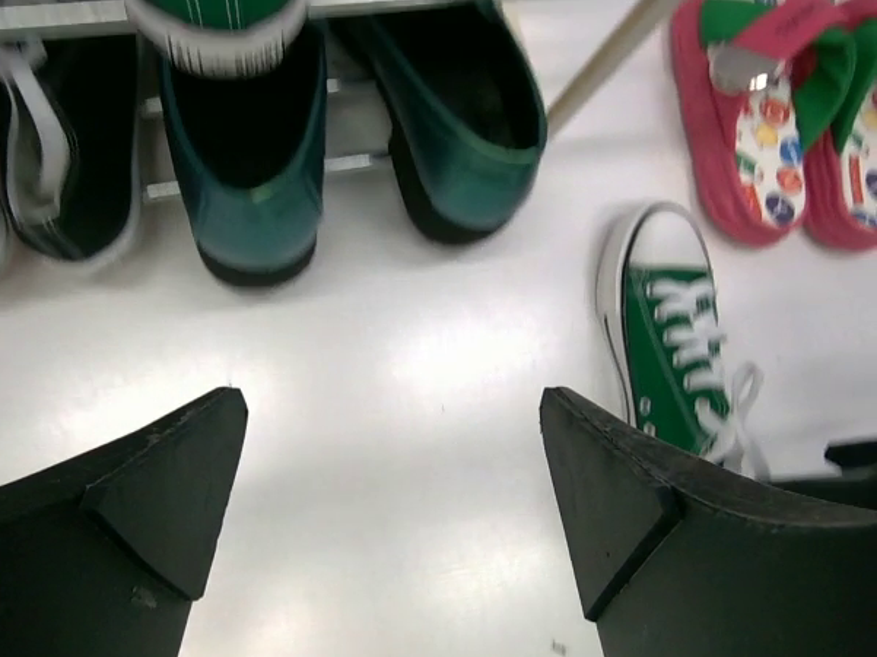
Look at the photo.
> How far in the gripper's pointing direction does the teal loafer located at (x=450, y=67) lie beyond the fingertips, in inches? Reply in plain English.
Along where the gripper points, the separation between its tips and the teal loafer located at (x=450, y=67) is 9.3 inches.
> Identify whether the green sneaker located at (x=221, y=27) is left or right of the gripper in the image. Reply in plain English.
Measured against the claw, the green sneaker located at (x=221, y=27) lies left.
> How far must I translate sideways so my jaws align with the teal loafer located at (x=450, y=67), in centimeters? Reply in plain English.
In the left-right direction, the teal loafer located at (x=450, y=67) is displaced from the claw by 2.7 centimeters to the right.
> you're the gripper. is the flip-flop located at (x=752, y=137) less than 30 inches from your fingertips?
yes
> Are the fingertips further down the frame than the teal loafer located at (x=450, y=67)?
Yes.
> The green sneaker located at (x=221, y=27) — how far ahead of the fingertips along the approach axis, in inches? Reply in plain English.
Only counting the approach direction, the green sneaker located at (x=221, y=27) is forward of the fingertip plane by 4.5 inches.
